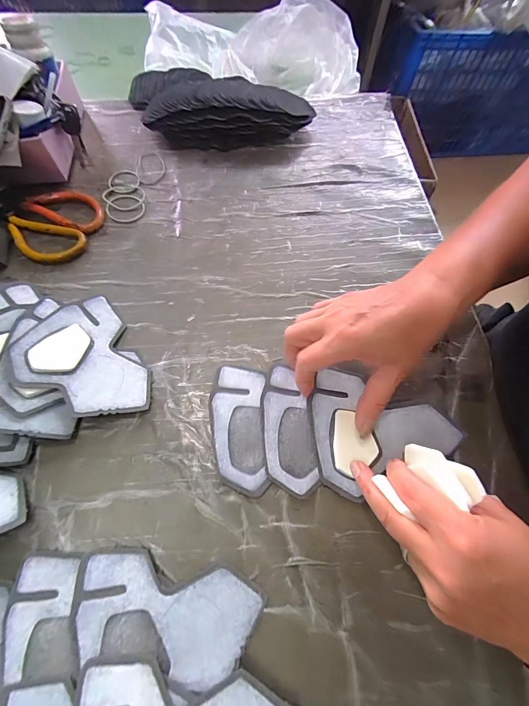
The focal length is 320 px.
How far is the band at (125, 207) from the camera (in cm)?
40.5
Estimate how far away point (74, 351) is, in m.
0.293
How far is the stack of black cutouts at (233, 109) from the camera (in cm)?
47.0
